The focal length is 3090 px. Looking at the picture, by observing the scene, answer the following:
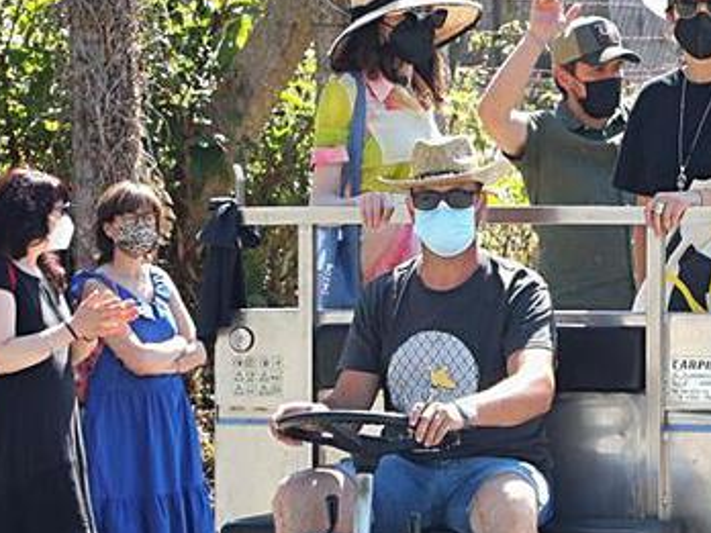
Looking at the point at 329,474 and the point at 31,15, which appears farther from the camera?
the point at 31,15

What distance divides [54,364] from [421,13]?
1.61 meters

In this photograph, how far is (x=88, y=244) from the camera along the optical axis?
12774mm

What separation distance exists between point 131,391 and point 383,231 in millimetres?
1743

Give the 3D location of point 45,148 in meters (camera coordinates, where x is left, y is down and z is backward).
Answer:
(1.37, -0.53, -13.98)

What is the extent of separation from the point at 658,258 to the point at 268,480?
4.20ft

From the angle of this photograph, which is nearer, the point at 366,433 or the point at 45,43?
the point at 366,433

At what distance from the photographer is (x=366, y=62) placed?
9.82m

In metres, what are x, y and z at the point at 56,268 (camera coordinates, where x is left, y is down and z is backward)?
(1.01, 0.01, -10.63)

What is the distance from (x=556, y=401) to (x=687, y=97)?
1.42 m

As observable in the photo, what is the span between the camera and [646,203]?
788cm

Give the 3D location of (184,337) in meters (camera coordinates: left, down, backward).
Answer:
(0.56, 0.24, -10.31)

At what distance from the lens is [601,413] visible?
7771mm

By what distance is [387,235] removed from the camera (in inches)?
347

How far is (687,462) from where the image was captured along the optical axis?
762 cm

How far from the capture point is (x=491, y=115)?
32.9 ft

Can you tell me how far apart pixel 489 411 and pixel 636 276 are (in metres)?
1.96

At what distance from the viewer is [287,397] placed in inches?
324

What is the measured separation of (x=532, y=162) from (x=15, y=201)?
1797 mm

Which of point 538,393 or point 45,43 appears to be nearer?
point 538,393

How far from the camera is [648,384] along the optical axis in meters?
7.66
